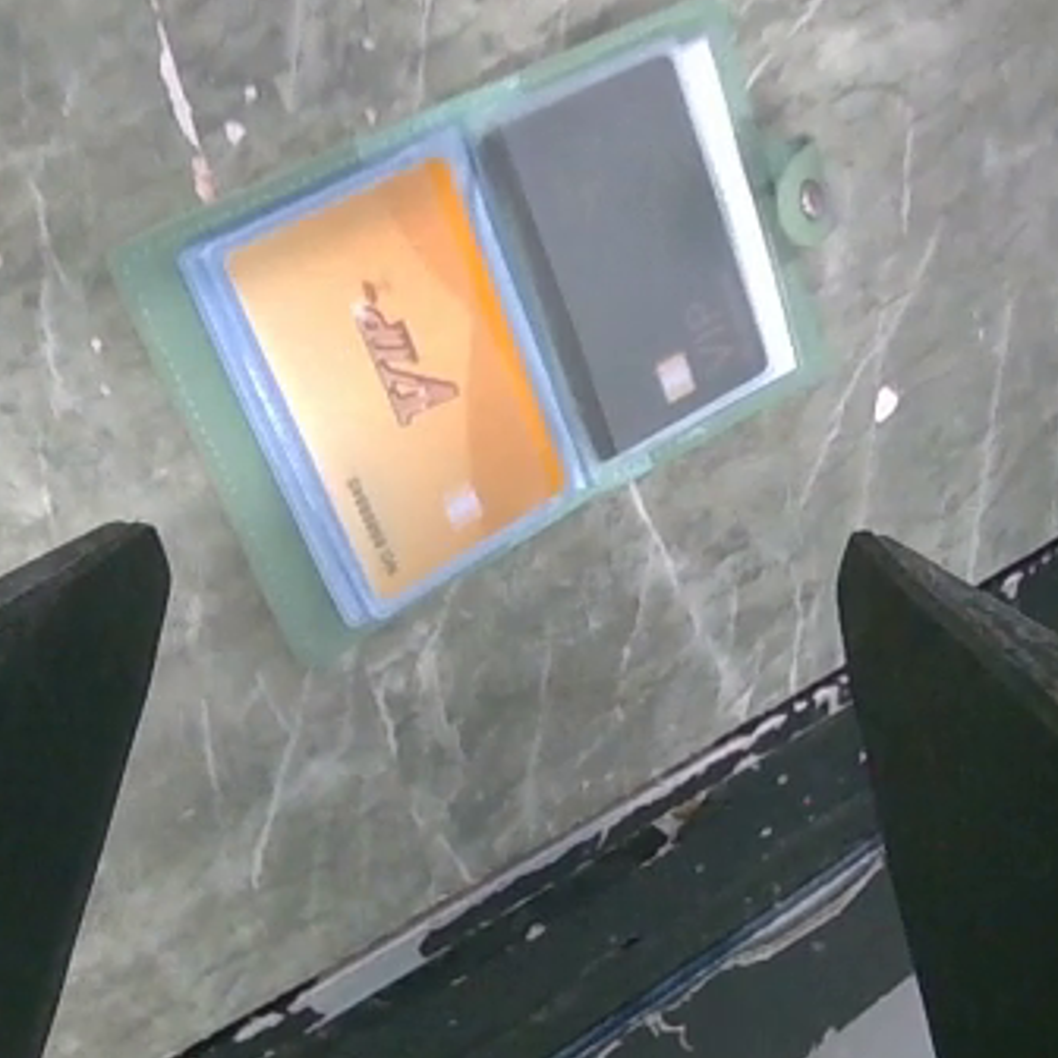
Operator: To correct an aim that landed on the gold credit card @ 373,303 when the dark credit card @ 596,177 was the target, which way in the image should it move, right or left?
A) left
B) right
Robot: B) right
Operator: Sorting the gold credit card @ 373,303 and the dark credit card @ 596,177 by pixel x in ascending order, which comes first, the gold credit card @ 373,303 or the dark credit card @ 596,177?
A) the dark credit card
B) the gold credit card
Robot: B) the gold credit card
